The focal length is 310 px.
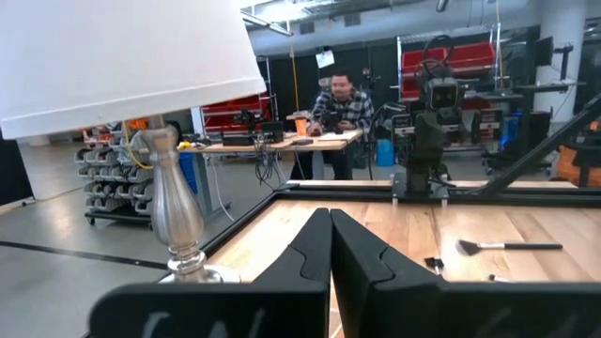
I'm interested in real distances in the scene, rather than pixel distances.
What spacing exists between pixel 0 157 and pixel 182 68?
15.353 feet

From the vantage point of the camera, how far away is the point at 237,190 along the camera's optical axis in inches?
142.98

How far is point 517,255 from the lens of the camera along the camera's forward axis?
18.27 inches

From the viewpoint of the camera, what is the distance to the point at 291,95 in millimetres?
4607

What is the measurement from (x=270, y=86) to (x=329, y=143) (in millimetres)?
2987

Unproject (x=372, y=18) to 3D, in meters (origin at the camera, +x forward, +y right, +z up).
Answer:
(4.160, 0.954, 2.113)

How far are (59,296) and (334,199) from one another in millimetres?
2126

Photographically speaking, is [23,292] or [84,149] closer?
[23,292]

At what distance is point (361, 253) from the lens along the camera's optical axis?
0.234 feet

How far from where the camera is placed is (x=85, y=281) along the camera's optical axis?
6.788 ft

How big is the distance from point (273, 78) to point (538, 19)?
343.5cm

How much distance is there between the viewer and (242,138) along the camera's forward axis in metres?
2.25

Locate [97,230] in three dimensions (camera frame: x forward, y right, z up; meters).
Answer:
(2.925, -1.999, -0.570)

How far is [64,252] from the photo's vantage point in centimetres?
253.5

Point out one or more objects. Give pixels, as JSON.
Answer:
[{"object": "person", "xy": [340, 112]}]

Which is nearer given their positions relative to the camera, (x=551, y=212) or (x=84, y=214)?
(x=551, y=212)

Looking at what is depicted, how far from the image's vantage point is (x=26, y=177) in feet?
12.28
